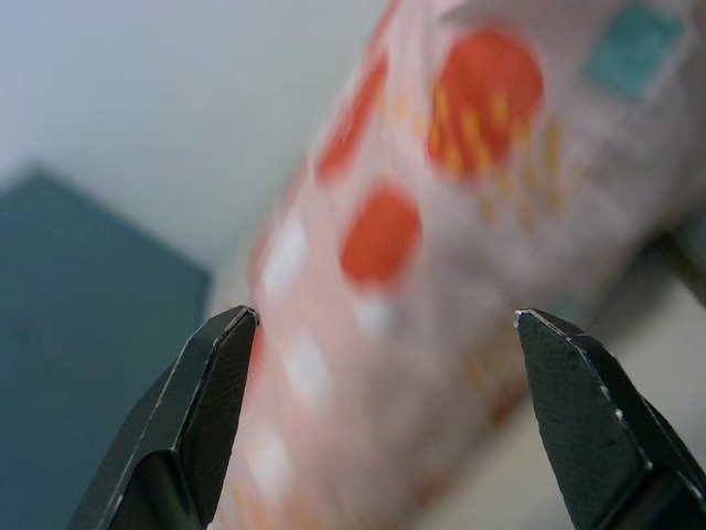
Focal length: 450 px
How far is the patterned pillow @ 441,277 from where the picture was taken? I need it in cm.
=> I'd say 22.2 cm.
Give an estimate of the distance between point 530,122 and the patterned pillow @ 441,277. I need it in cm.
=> Estimated: 8.1 cm.
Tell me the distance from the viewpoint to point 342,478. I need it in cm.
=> Estimated at 25.9 cm.
